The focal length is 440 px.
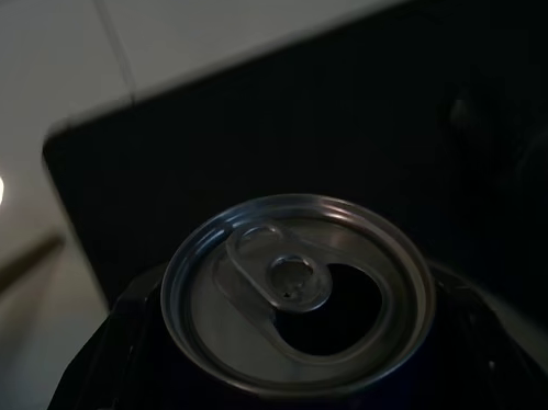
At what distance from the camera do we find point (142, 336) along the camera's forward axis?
0.070 m

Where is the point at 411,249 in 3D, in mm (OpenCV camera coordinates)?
(26, 8, 83)

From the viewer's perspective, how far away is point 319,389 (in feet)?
0.211

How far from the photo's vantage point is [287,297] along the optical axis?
0.075 metres

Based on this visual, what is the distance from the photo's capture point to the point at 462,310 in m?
0.073

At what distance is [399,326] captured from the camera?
0.242 feet

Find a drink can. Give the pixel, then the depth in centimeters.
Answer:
[299,299], 7.5 centimeters

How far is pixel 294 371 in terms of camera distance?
68 mm

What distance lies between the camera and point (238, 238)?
0.083 metres

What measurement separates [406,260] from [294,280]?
0.069 feet

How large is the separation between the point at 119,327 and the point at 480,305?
61 millimetres

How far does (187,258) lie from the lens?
0.270ft

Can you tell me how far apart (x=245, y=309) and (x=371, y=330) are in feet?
0.071

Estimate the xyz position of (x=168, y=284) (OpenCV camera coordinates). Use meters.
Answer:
(-0.019, 0.015, 0.079)
